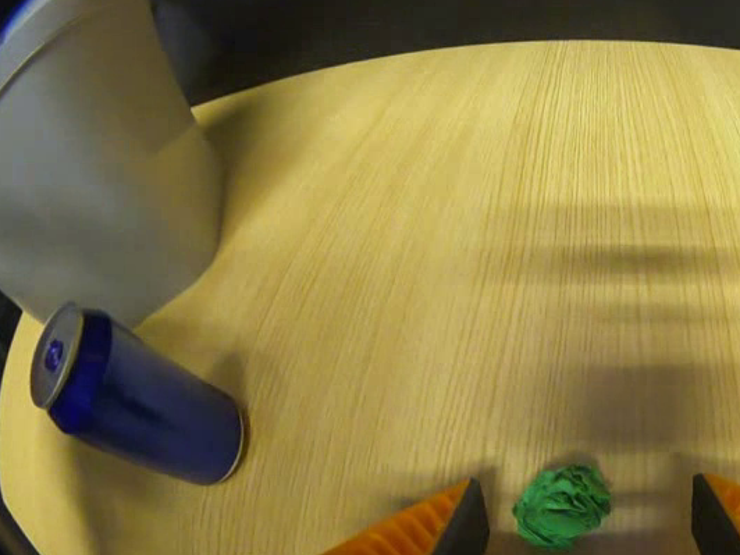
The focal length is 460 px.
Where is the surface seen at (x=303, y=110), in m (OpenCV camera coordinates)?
(-0.080, -0.179, 0.413)

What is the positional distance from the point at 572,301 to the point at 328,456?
137 millimetres

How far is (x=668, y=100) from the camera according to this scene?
248 mm

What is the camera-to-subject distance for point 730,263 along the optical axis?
15.8 centimetres

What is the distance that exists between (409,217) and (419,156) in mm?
63

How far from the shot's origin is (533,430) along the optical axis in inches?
6.13

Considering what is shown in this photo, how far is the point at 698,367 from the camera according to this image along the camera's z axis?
0.139 m

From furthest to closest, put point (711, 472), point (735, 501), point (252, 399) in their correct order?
point (252, 399), point (711, 472), point (735, 501)

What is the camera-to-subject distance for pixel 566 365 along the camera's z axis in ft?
0.544

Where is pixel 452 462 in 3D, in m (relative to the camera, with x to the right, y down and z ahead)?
(0.027, 0.083, 0.162)

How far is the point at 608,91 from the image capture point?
10.84 inches

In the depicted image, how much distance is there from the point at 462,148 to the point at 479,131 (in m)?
0.023

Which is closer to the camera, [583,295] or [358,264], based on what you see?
[583,295]

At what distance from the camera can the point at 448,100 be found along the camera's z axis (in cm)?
32.7

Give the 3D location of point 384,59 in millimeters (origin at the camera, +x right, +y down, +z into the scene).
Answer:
(-9, -258, 428)

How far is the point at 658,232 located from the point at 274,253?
227mm

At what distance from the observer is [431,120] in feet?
1.032

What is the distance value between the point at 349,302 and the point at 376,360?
0.137ft

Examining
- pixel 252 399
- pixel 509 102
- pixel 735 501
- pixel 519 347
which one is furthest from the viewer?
pixel 509 102

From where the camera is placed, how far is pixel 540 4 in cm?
30.0

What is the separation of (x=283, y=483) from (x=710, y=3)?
0.472m

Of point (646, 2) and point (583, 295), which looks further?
point (646, 2)

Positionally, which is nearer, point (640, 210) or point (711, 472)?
point (711, 472)
